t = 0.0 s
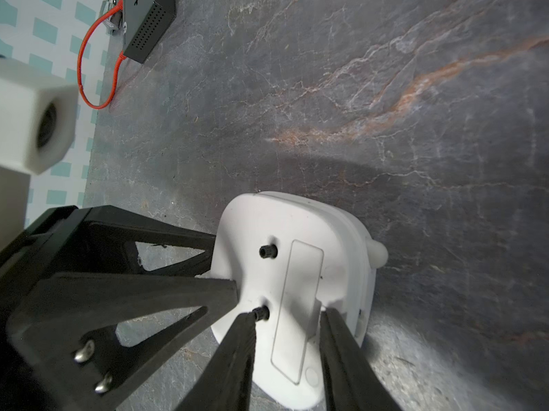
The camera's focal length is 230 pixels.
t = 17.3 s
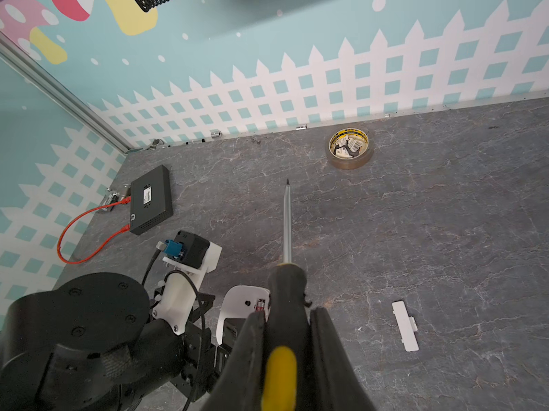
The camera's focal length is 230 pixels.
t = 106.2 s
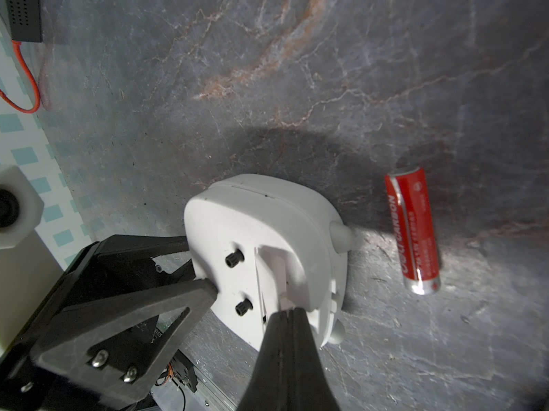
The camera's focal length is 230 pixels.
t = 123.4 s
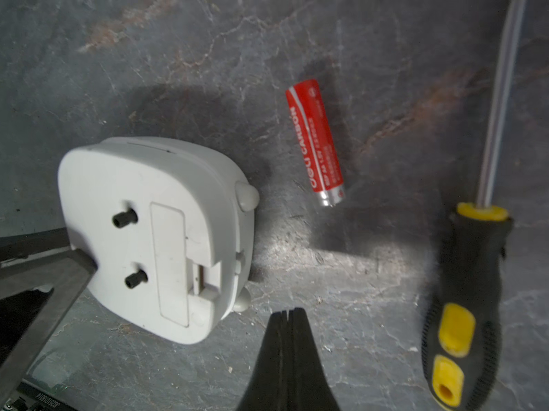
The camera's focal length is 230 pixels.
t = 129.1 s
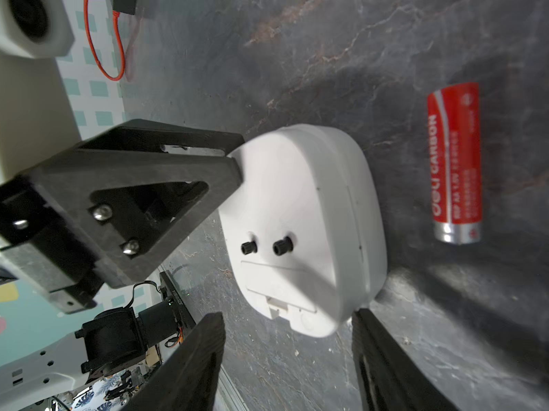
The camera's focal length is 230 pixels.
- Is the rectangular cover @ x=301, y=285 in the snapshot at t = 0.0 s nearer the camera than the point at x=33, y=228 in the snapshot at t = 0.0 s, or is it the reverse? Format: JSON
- {"value": "rectangular cover @ x=301, y=285 in the snapshot at t = 0.0 s"}
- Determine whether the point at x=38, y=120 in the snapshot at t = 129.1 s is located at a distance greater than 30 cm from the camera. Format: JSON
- {"value": false}
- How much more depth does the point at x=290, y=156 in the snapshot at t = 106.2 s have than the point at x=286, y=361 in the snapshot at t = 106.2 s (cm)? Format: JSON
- {"value_cm": 5}
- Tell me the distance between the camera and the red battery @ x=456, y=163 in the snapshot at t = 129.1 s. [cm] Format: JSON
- {"value_cm": 7}
